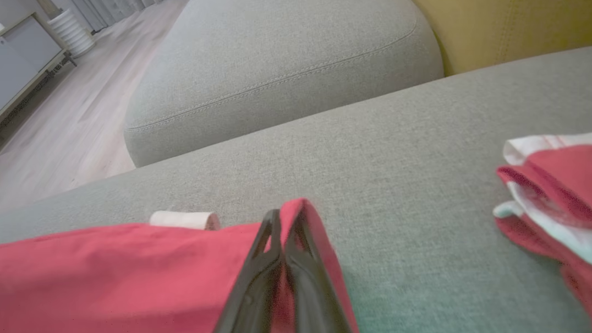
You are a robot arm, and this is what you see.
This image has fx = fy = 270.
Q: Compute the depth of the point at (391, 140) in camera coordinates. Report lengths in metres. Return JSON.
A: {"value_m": 0.208}
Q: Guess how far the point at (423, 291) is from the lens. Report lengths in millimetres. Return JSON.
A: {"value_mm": 128}
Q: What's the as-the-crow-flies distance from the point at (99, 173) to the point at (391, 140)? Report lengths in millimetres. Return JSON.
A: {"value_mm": 1223}
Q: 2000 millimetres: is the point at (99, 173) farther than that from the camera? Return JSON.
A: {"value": false}
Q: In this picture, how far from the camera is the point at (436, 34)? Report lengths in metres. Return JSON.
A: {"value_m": 0.435}
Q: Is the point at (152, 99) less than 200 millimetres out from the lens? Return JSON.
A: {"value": false}
